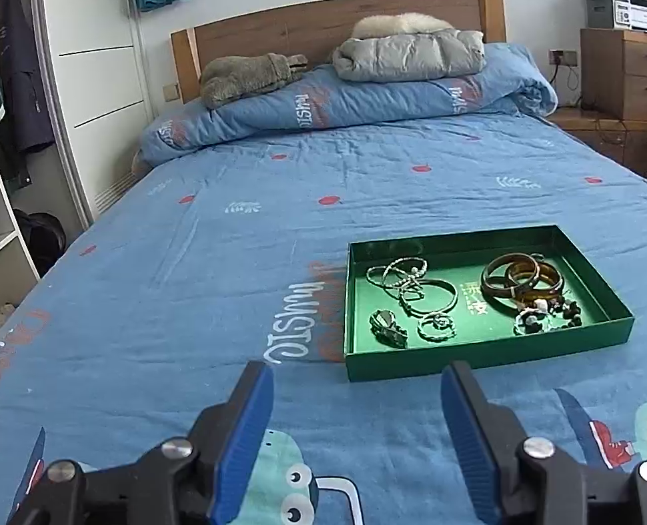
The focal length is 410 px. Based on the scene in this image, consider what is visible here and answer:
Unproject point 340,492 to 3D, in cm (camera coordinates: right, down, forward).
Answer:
(1.0, 18.0, 28.5)

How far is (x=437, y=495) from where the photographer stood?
0.873ft

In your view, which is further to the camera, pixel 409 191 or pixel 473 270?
pixel 409 191

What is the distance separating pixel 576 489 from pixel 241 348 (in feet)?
1.360

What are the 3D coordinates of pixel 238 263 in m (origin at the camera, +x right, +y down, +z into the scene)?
(-0.131, 0.002, 0.621)

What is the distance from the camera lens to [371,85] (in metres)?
1.333

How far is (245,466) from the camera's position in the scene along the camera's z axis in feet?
0.289

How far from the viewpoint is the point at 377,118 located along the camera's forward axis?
1.344 m

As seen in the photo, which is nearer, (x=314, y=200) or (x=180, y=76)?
(x=314, y=200)

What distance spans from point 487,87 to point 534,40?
714 millimetres

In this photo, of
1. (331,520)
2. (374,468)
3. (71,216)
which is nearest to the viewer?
(331,520)

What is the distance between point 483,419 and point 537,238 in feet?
1.668

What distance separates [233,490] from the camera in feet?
0.255

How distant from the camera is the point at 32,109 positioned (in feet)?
3.587

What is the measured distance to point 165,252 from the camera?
27.97 inches

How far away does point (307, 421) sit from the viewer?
0.348 metres

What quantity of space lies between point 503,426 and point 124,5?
2228mm

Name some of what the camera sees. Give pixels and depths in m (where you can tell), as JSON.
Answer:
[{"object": "bed", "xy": [243, 279], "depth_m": 0.578}, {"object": "silver bracelets", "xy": [410, 282]}]
